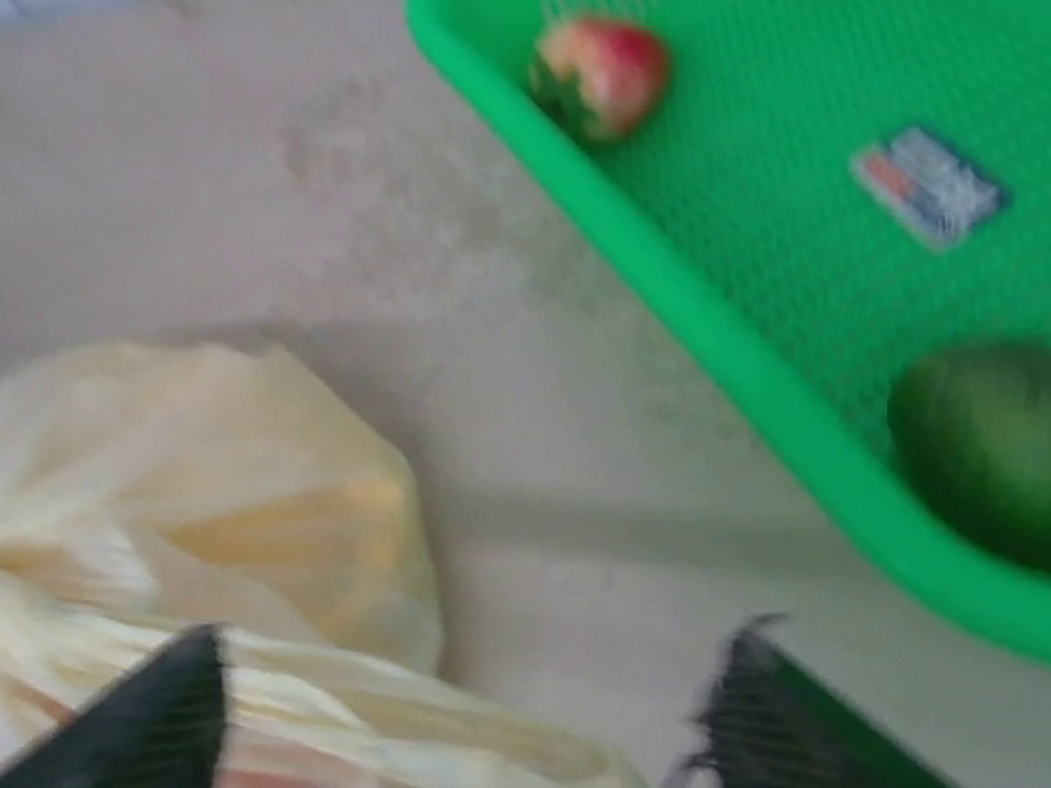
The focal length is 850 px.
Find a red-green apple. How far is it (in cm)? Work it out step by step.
Location: (598, 76)
Edge pixels: (553, 24), (646, 117)
Size in pixels = √((646 − 553)² + (117 − 24)²) = 132 px
True size ≈ 5.8 cm
Depth = focal length × true size / size in pixels = 850 × 5.8 / 132 = 37.3 cm
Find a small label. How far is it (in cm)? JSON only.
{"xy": [926, 184], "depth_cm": 33.2}
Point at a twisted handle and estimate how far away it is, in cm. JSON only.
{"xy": [432, 739], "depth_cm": 17.3}
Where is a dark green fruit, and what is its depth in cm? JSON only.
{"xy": [1032, 452], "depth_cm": 22.2}
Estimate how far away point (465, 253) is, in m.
0.404
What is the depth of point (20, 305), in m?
0.504
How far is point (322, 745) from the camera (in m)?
0.179
